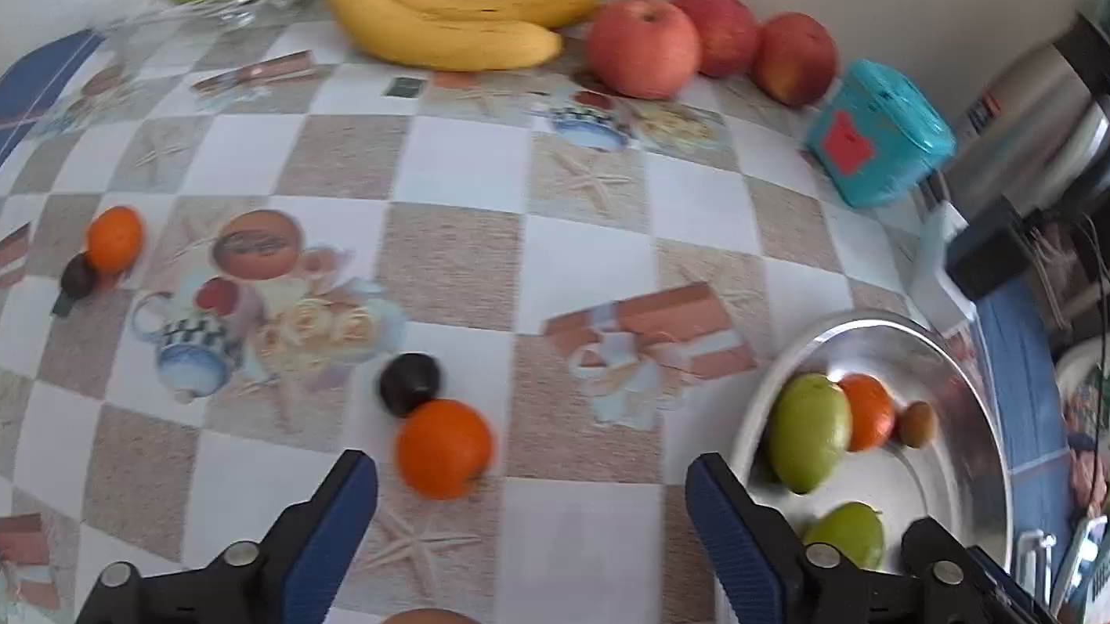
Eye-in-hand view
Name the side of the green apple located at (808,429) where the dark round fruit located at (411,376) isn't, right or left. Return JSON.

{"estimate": "right"}

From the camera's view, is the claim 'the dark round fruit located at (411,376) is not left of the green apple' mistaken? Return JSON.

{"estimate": "yes"}

